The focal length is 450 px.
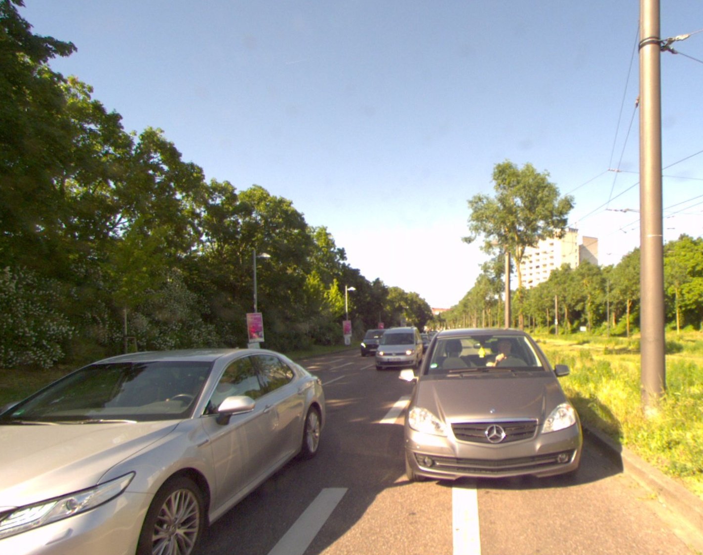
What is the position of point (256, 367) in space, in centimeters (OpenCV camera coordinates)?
(-96, 99, 510)

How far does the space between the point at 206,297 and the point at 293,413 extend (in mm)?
26076

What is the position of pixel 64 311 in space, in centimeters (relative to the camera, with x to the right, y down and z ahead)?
(-1060, 148, 1981)

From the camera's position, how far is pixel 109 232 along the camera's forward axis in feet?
75.6

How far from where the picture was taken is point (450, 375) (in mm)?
5912

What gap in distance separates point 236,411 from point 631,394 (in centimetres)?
733

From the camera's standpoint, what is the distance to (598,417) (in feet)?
18.5

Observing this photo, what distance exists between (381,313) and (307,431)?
6818 cm

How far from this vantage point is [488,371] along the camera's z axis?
223 inches

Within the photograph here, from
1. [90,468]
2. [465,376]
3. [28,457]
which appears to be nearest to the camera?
[90,468]

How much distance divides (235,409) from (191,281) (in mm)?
26585

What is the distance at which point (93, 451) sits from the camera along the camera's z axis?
11.2 ft

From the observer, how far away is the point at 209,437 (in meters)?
3.63

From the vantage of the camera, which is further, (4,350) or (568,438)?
(4,350)

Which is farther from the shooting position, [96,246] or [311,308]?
[311,308]

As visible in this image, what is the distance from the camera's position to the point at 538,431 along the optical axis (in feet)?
12.4

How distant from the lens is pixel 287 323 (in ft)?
143

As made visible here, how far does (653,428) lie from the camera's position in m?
5.10

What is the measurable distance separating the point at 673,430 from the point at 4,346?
18.8 metres

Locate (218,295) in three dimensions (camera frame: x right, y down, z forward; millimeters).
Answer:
(-7834, 1323, 30521)

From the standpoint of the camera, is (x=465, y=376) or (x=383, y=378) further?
(x=383, y=378)

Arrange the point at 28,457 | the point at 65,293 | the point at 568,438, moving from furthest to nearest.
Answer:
1. the point at 65,293
2. the point at 568,438
3. the point at 28,457

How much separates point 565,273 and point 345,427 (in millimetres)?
54373
